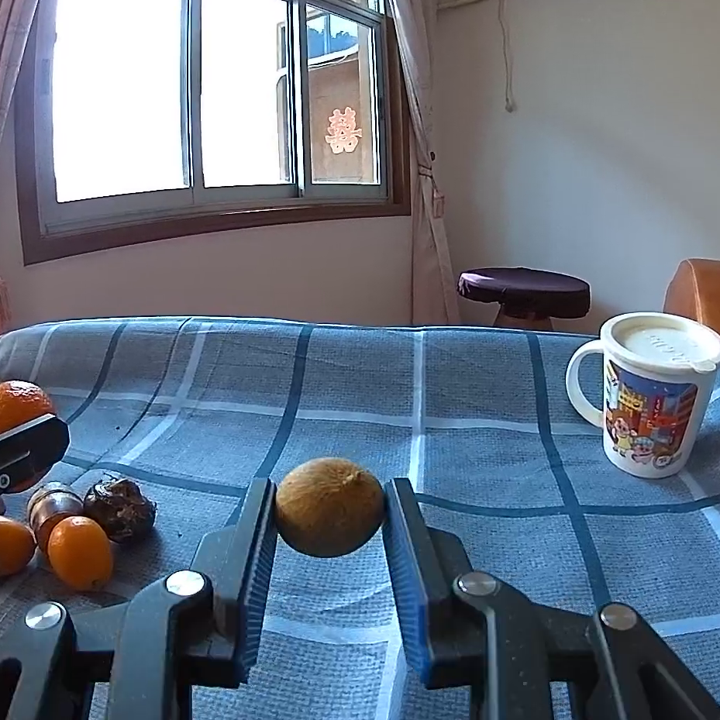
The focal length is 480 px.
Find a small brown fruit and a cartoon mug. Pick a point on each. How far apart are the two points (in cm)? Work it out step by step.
Small brown fruit: pixel (330, 507), depth: about 10.7 cm
Cartoon mug: pixel (650, 394), depth: about 25.5 cm
Difference in the image plane: about 21.0 cm
Depth difference = 25.5 - 10.7 = 14.8 cm
Distance = sqrt(difference in the image plane^2 + depth difference^2) = sqrt(21.0^2 + 14.8^2) = 25.7 cm
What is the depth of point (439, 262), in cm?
234.1
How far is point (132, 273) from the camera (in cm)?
132.7
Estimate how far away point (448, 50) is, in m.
2.153
